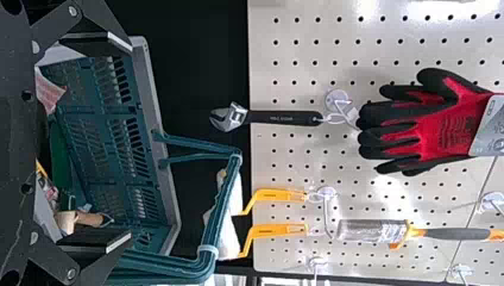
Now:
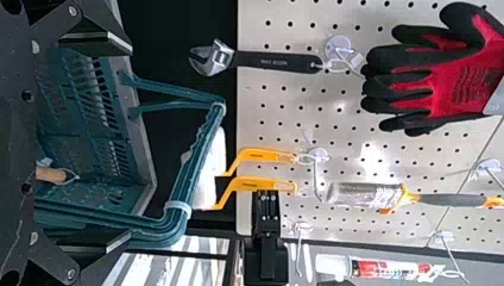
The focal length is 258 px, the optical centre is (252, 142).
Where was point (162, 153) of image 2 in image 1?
[183, 194]
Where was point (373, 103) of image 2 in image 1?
[368, 151]
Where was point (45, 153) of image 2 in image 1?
[86, 198]
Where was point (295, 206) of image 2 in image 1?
[309, 242]
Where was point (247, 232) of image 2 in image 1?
[265, 269]
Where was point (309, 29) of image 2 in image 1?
[311, 85]
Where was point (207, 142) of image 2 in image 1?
[228, 192]
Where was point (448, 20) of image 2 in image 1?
[425, 82]
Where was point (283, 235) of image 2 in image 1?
[300, 271]
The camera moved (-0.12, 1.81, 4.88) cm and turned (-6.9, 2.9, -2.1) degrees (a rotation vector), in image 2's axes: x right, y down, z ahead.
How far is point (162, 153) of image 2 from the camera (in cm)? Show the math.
Match in image 1: (183, 194)
Lens distortion: small
With the camera's turn undone = (183, 194) rotated by (6.9, -2.9, 2.1) degrees = (169, 160)
Parallax in x = 169 − 162 = 7 px, too small to triangulate
Depth by eye ≈ 49.6 cm
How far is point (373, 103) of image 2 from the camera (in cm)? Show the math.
Match in image 1: (368, 151)
Lens distortion: small
With the camera's turn undone = (368, 151) rotated by (6.9, -2.9, 2.1) degrees = (353, 124)
Parallax in y = 124 − 103 = 21 px
Pixels from centre = 124 − 142 = -18 px
Depth = (focal length × move down − pixels from centre × move ahead) / parallax = (258 × 1.81 − (-18) × 4.88) / 21 = (466.98 − (-87.84)) / 21 = 554.82 / 21 = 26.4 cm
